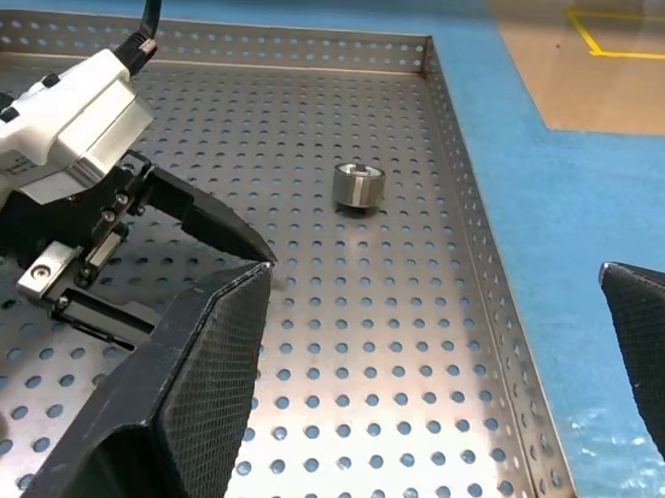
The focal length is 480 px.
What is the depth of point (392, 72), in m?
0.475
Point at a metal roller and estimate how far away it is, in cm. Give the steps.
Position in the image: (357, 183)
Opposite edges: (333, 185), (383, 185)
Apparent span = 383 - 333 = 50 px
Actual span: about 3.4 cm
Distance from the camera = focal length * actual span / apparent span = 480 * 3.4 / 50 = 32.6 cm
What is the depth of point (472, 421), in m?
0.239
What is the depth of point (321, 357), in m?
0.256
